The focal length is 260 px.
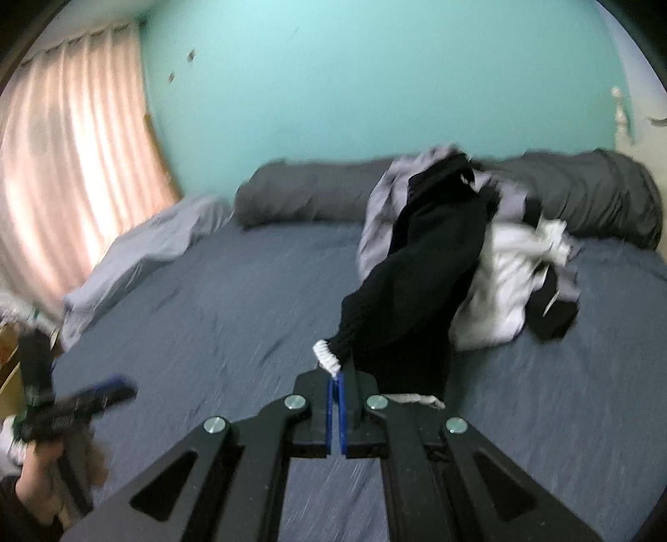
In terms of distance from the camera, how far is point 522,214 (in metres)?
0.388

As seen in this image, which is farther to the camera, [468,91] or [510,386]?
[468,91]

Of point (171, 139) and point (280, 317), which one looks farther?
point (171, 139)

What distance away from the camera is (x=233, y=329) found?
1.736ft

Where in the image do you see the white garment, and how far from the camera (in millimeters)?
(512, 288), 364 millimeters

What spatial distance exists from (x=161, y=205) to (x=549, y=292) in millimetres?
1945

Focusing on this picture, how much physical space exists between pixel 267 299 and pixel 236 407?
291mm

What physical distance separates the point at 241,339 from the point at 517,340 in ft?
1.718

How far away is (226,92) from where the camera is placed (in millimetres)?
954

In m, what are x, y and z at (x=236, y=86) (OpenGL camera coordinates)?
(-0.481, 0.979, -0.920)

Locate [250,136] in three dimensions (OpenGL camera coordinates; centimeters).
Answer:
(-41.1, 73.0, -105.9)

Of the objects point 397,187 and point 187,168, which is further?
point 187,168

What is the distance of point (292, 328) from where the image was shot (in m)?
0.507

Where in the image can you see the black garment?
(421, 266)

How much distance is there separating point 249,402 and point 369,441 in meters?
0.363

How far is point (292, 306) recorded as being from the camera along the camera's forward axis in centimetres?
56.3

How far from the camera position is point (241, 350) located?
1.558ft

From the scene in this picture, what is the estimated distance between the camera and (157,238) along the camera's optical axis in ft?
3.203

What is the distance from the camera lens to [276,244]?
0.833 meters

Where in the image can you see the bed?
[216,317]

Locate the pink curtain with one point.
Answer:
[70, 159]
